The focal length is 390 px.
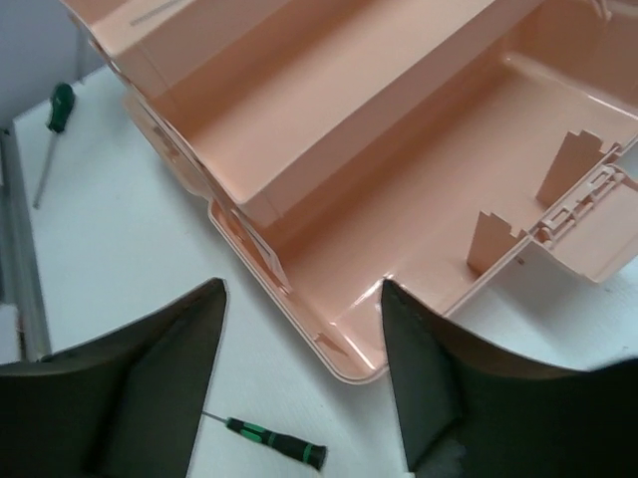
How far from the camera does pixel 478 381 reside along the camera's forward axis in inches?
2.36

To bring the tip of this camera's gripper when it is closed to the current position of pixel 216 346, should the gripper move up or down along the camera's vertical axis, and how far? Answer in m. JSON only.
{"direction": "down", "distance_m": 0.019}

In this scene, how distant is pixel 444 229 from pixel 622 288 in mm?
162

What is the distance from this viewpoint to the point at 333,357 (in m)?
0.28

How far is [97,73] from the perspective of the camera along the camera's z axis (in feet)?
2.32

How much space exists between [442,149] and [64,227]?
1.698 feet

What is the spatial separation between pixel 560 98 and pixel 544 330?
274mm

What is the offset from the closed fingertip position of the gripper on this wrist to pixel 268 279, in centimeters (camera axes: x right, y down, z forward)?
(-3.5, 1.2, 17.3)

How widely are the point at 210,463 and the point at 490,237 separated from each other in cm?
31.7

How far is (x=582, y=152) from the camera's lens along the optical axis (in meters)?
0.31

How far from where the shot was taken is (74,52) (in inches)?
27.79

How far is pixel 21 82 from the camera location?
70.0cm

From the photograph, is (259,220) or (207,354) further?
(259,220)

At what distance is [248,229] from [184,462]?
204mm

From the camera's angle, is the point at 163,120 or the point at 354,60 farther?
the point at 354,60

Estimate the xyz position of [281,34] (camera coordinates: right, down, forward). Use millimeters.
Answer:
(-35, -198, 364)

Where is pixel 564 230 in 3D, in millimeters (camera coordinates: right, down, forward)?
(176, -10, 277)

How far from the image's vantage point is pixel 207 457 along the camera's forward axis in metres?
0.36

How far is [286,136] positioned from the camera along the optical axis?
13.31 inches

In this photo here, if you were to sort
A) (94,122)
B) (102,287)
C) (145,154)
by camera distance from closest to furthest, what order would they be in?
(102,287), (145,154), (94,122)

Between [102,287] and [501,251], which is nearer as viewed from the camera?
[501,251]

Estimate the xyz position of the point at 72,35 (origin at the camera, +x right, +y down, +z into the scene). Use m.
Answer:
(-0.440, -0.374, 0.687)

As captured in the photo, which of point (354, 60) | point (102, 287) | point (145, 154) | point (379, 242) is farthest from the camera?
point (145, 154)

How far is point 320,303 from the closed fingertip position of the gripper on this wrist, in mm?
252

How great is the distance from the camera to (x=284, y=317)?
1.326 feet

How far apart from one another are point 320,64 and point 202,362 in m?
0.33

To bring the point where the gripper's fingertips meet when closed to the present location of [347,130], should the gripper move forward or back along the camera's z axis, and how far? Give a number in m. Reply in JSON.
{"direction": "forward", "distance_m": 0.143}
